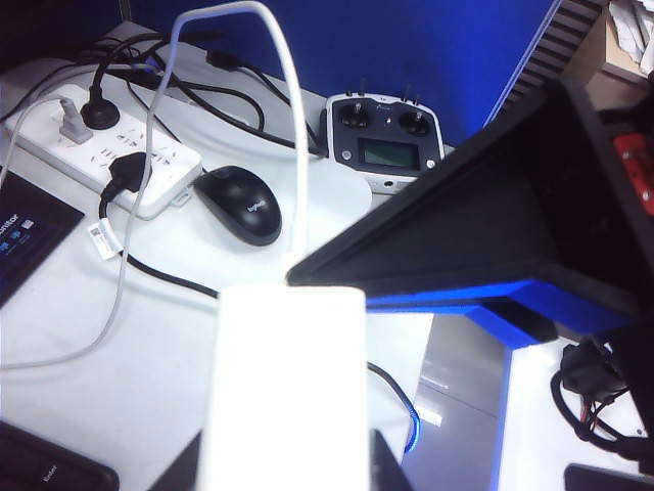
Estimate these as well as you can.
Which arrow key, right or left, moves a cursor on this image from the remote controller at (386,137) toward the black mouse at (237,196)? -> left
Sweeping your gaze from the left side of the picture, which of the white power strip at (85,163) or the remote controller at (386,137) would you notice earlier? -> the white power strip
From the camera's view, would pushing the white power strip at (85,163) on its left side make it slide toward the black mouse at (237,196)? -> yes
